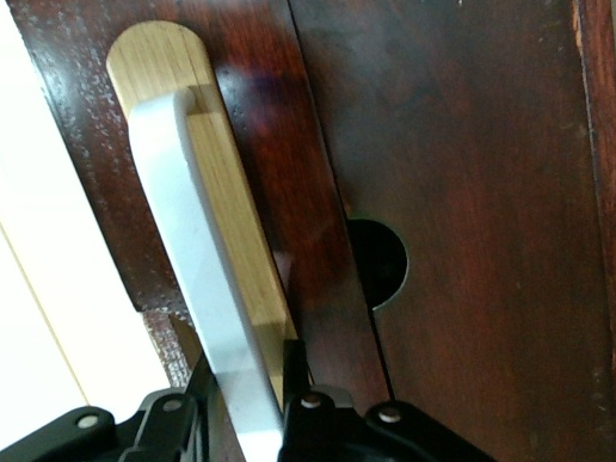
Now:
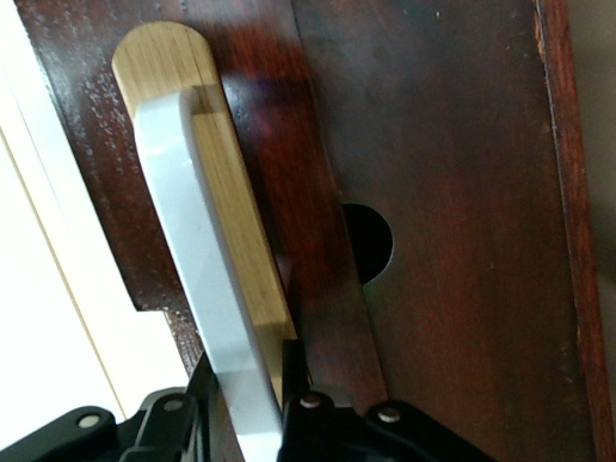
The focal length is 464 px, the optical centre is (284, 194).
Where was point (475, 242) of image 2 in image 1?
[500, 260]
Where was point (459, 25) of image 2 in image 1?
[484, 14]
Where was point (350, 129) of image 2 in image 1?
[359, 135]
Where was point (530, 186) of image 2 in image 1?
[563, 197]
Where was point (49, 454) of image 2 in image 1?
on the gripper
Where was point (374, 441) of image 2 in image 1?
on the gripper
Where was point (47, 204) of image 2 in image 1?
[15, 224]
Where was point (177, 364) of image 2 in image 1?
hidden
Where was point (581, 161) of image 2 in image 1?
out of view
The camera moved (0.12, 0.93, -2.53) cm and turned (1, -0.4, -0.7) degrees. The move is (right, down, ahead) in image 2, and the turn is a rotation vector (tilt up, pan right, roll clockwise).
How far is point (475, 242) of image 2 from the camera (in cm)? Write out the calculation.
Same point in image 1: (500, 260)
Lens distortion: small
Without the rotation = (500, 260) rotated by (-1, 0.4, 0.7) degrees = (504, 271)
Parallax in x = 504 − 475 = 29 px
Pixels from centre = 504 − 284 = 220 px
Depth = (focal length × move right − pixels from centre × move ahead) / parallax = (464 × 0.12 − 220 × (-2.53)) / 29 = (55.68 − (-556.6)) / 29 = 612.28 / 29 = 21.1 cm
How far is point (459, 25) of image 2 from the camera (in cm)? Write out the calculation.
Same point in image 1: (484, 14)
Lens distortion: small
Without the rotation = (484, 14) rotated by (-1, 0.4, 0.7) degrees = (489, 25)
Parallax in x = 489 − 459 = 30 px
Pixels from centre = 489 − 284 = 205 px
Depth = (focal length × move right − pixels from centre × move ahead) / parallax = (464 × 0.12 − 205 × (-2.53)) / 30 = (55.68 − (-518.65)) / 30 = 574.33 / 30 = 19.1 cm
